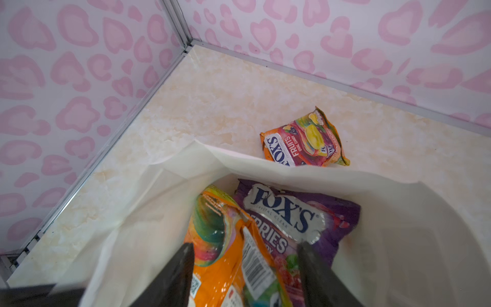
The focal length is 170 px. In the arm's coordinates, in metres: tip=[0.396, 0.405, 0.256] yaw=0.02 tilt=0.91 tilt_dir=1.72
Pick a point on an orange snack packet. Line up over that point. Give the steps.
Orange snack packet: pixel (226, 265)
Where the gripper would land: (249, 250)
Gap right in the picture: about -0.020 m
Gap up in the picture: about -0.011 m
Picture right, in the arm's axes = (cos(yaw), sin(yaw)) = (cos(0.02), sin(0.02)) = (1.000, 0.020)
Picture up, in the arm's axes = (-sin(yaw), cos(yaw)) = (-0.020, 1.000)
Move = gap right * picture right + gap up * picture up = -0.020 * (1.000, 0.020) + (-0.011) * (-0.020, 1.000) = (-0.020, -0.011) m
Target = tip + move = (0.396, 0.405) + (-0.020, -0.011) = (0.376, 0.394) m
Distance to move = sqrt((-0.020)^2 + (-0.011)^2) = 0.023 m
Lined up before the move (within 0.02 m)? 0.023 >= 0.02, so no
